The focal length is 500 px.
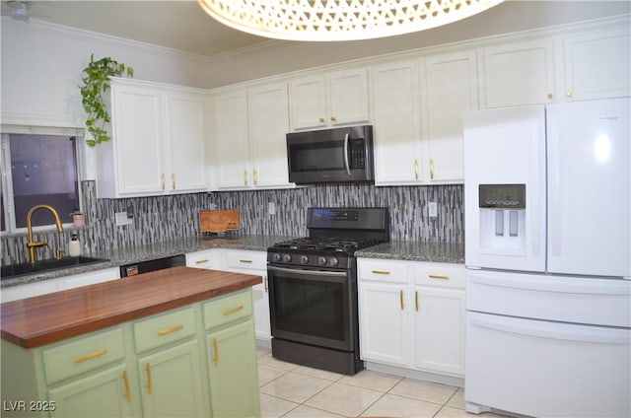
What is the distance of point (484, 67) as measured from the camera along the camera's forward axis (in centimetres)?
318

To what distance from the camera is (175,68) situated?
4.65m

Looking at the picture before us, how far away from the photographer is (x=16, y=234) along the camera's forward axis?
3512 mm

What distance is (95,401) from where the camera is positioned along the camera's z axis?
1.96 metres

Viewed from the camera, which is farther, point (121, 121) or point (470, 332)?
point (121, 121)

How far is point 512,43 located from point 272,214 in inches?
97.4

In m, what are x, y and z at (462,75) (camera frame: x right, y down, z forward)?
(0.96, -0.87, 3.26)

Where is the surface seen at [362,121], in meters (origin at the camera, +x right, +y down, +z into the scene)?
(0.35, -0.64, 3.67)

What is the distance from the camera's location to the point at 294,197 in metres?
4.46

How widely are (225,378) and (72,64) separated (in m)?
2.81

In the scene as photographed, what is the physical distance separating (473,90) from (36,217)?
3.23 metres

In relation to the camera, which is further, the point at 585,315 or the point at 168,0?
the point at 168,0

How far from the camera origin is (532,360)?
2658mm

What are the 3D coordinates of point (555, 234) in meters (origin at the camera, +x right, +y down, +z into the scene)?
(1.23, 0.13, 2.56)

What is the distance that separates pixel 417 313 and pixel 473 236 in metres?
0.73

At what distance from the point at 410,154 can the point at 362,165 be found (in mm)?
365

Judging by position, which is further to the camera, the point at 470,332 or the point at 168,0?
the point at 168,0

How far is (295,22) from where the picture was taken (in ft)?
3.71

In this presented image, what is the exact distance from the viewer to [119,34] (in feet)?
13.3

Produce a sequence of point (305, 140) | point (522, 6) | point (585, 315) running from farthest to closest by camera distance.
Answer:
1. point (305, 140)
2. point (522, 6)
3. point (585, 315)

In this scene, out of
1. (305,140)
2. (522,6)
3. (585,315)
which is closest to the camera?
(585,315)

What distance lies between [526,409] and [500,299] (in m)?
0.61

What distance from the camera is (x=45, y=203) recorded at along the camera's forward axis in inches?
149
